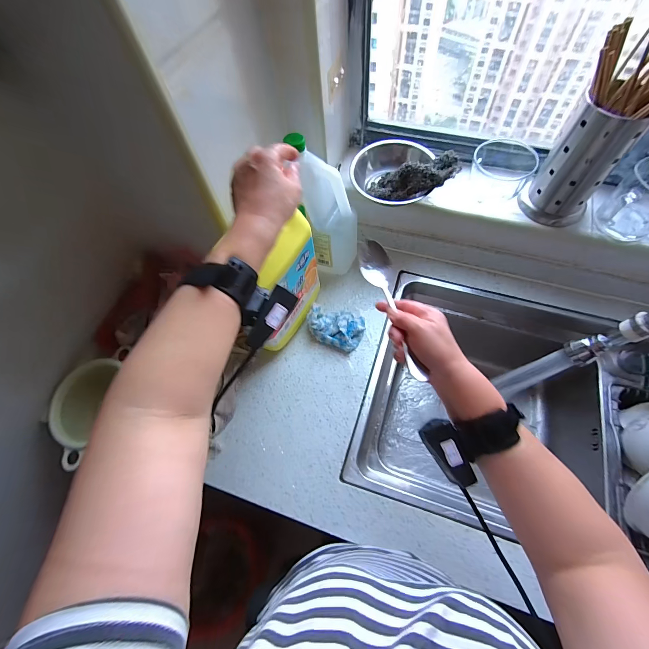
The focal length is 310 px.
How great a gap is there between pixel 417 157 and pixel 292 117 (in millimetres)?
244

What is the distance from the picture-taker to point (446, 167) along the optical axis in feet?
1.758

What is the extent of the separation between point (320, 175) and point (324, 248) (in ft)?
0.451

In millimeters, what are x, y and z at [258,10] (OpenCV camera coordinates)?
(-88, -425, 429)

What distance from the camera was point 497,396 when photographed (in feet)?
1.037

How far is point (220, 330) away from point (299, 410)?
0.332 meters

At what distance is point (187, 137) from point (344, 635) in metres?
0.485

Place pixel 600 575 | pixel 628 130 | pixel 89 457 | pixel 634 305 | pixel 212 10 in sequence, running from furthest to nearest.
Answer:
pixel 634 305, pixel 628 130, pixel 212 10, pixel 600 575, pixel 89 457

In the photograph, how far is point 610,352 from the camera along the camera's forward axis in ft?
1.988

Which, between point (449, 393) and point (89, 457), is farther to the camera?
point (449, 393)

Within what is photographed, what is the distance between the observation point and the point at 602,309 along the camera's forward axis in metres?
0.592

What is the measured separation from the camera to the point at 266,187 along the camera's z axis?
310 mm

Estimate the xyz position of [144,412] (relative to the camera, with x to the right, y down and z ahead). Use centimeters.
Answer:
(-12.4, 6.1, 22.1)

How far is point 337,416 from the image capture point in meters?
0.549

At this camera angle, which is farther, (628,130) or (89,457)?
(628,130)

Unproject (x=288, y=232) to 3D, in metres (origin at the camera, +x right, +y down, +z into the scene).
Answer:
(-0.052, -0.137, 0.467)

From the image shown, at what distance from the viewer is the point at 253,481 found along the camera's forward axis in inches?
20.15

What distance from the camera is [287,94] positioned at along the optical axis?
514 mm

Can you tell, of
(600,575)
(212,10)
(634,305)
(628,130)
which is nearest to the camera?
(600,575)

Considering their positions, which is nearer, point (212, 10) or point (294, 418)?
point (212, 10)

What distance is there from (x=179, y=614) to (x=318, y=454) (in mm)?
370

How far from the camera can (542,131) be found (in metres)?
0.531

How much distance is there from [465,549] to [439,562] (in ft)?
0.141
